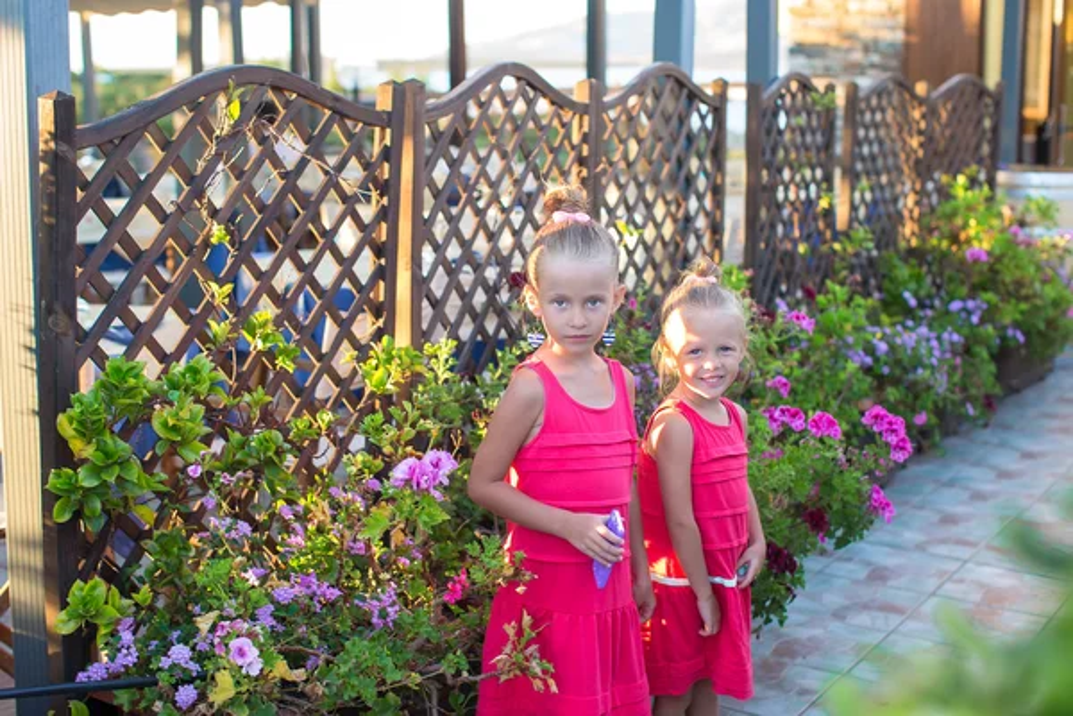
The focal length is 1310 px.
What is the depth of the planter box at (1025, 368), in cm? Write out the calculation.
Opposite edges: (995, 361), (1055, 361)
Physical size ≈ 34.0 cm
Size in the image = 1055 - 995 = 60 px
Depth = focal length × physical size / size in the image = 1310 × 34.0 / 60 = 742.3 cm
